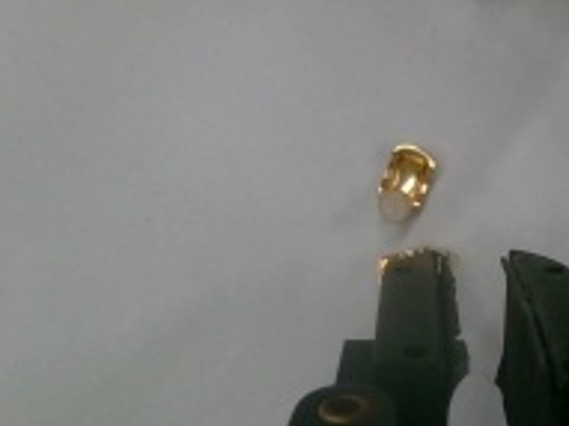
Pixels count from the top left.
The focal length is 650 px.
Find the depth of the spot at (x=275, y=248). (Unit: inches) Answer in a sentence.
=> The depth is 5.3 inches.
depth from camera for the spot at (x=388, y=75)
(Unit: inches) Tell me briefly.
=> 5.4 inches, roughly.
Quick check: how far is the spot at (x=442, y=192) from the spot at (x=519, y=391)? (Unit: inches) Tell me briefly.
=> Close to 2.2 inches.
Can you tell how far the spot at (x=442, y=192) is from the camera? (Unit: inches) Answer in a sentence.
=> The depth is 5.2 inches.
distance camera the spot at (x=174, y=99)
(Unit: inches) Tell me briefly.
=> About 5.6 inches.
